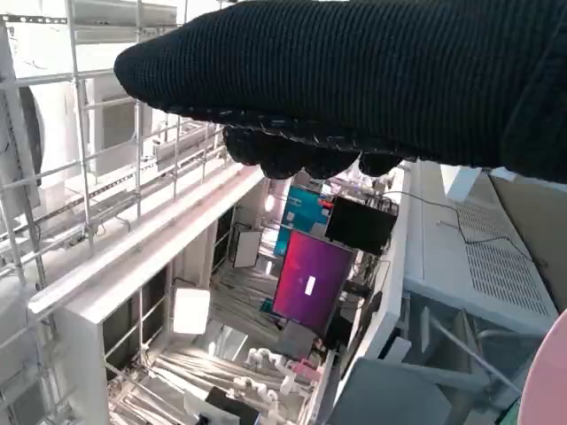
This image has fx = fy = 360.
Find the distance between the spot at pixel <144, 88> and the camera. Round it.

8 cm

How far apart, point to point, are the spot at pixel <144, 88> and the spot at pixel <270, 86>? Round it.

3 cm

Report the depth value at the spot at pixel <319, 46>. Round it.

6 cm

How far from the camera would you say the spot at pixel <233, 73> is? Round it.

7 cm

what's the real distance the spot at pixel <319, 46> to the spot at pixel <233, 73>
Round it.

2 cm

